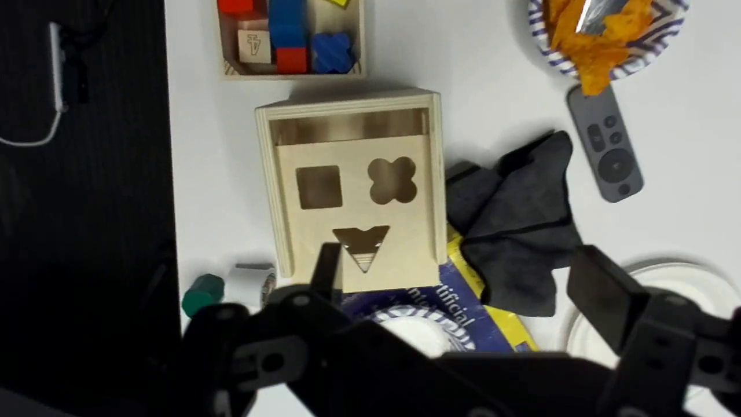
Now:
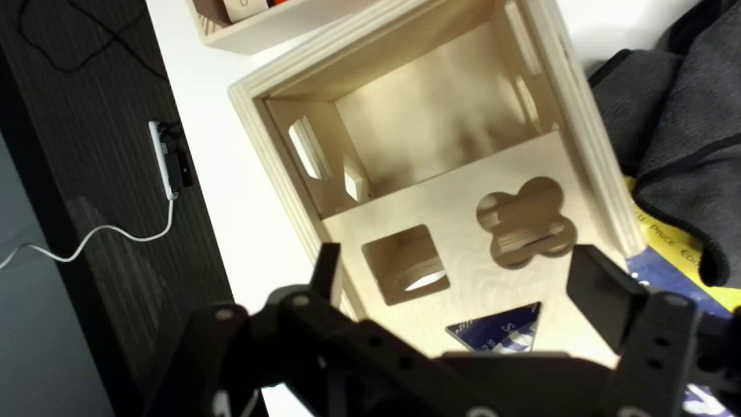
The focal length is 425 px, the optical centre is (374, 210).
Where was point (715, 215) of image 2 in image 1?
[494, 268]
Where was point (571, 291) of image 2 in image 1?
on the gripper
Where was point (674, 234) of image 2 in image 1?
[474, 272]
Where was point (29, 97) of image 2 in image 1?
out of view
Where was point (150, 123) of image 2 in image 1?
[52, 24]
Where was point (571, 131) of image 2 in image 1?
[434, 222]
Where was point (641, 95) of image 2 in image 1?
[478, 194]
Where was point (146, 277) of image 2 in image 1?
[6, 183]
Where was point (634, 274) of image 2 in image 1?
[449, 290]
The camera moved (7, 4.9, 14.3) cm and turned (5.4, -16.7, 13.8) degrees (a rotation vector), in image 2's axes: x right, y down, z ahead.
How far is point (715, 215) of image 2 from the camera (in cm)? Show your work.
In image 1: (494, 268)
Lens distortion: small
Without the rotation = (494, 268) rotated by (-5.4, 16.7, -13.8) degrees = (665, 269)
Disparity in y = 269 - 215 = 54 px
Pixels from centre = 269 - 210 = 59 px
Depth = (focal length · move down - pixels from centre · move ahead) / disparity = (425 · 4.9 - 59 · 14.3) / 54 = (2082.5 - 843.7) / 54 = 1238.8 / 54 = 22.9 cm
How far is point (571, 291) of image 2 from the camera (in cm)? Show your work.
In image 1: it moves with the camera, so can't triangulate
Depth ≈ 15.9 cm
